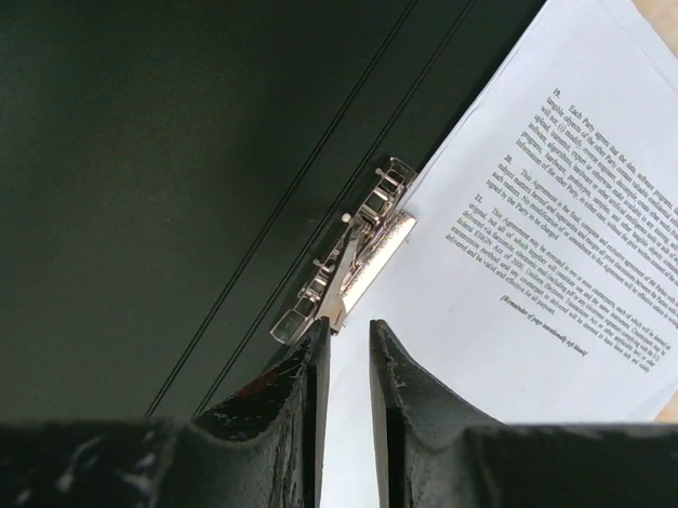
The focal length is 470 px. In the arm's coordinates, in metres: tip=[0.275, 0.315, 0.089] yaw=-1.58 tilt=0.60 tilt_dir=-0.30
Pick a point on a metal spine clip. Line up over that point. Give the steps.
Metal spine clip: pixel (351, 255)
Where the gripper would land: (323, 263)
Error right in the image ≈ 0.012 m
Error up in the image ≈ 0.004 m
Image right, in the arm's axes = (cos(yaw), sin(yaw)) = (cos(-1.58), sin(-1.58)) = (-0.009, -1.000)
Image up, in the arm's axes = (-sin(yaw), cos(yaw)) = (1.000, -0.009)
Move = error right × image right + error up × image up = 0.012 × (-0.009, -1.000) + 0.004 × (1.000, -0.009) = (0.004, -0.012) m
Goal = tip + move = (0.275, 0.315) + (0.004, -0.012) = (0.279, 0.303) m
Length of the move = √(0.004² + (-0.012)²) = 0.013 m
Lined up already (within 0.02 m)? 0.013 < 0.02, so yes
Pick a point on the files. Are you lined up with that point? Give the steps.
Files: pixel (594, 238)
Where the gripper would land: (323, 263)
Error right in the image ≈ 0.138 m
Error up in the image ≈ 0.006 m
Image right, in the arm's axes = (cos(yaw), sin(yaw)) = (cos(-1.58), sin(-1.58)) = (-0.009, -1.000)
Image up, in the arm's axes = (-sin(yaw), cos(yaw)) = (1.000, -0.009)
Move = error right × image right + error up × image up = 0.138 × (-0.009, -1.000) + 0.006 × (1.000, -0.009) = (0.005, -0.138) m
Goal = tip + move = (0.275, 0.315) + (0.005, -0.138) = (0.280, 0.177) m
Length of the move = √(0.005² + (-0.138)²) = 0.138 m
Lined up (within 0.02 m)? 0.138 ≥ 0.02, so no
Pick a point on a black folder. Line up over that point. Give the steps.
Black folder: pixel (119, 162)
Where the gripper would land: (323, 263)
Error right in the image ≈ -0.080 m
Error up in the image ≈ 0.046 m
Image right, in the arm's axes = (cos(yaw), sin(yaw)) = (cos(-1.58), sin(-1.58)) = (-0.009, -1.000)
Image up, in the arm's axes = (-sin(yaw), cos(yaw)) = (1.000, -0.009)
Move = error right × image right + error up × image up = -0.080 × (-0.009, -1.000) + 0.046 × (1.000, -0.009) = (0.047, 0.080) m
Goal = tip + move = (0.275, 0.315) + (0.047, 0.080) = (0.322, 0.395) m
Length of the move = √(0.047² + 0.080²) = 0.093 m
Lined up already (within 0.02 m)? 0.093 ≥ 0.02, so no
